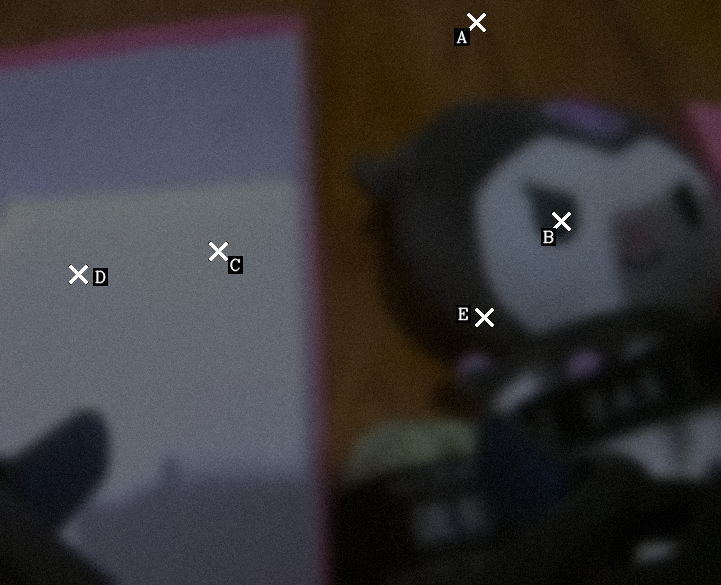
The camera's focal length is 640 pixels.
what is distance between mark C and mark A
0.313 m
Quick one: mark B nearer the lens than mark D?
Yes
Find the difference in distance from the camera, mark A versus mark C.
0.161 m
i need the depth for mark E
0.230 m
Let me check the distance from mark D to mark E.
0.222 m
